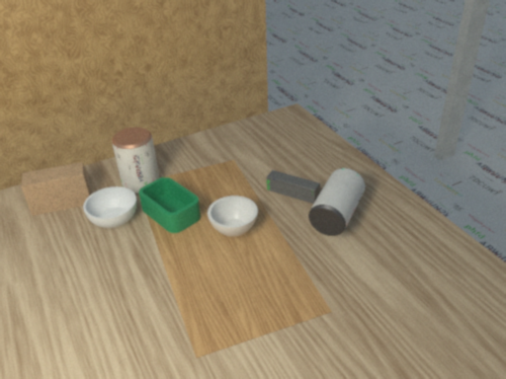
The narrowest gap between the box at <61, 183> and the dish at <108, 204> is 19 mm.
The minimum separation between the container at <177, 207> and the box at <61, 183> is 101 mm.
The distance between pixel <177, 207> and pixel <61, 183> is 213 mm.
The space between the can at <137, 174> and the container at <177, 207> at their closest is 26 mm.
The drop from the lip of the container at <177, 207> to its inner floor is 34 mm.
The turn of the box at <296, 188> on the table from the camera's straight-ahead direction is 59 deg.
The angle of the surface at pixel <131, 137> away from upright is 90 deg.
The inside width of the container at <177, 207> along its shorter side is 55 mm.
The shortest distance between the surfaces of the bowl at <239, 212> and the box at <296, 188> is 80 mm.
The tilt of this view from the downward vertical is 53 deg.
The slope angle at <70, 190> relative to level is 90 deg.
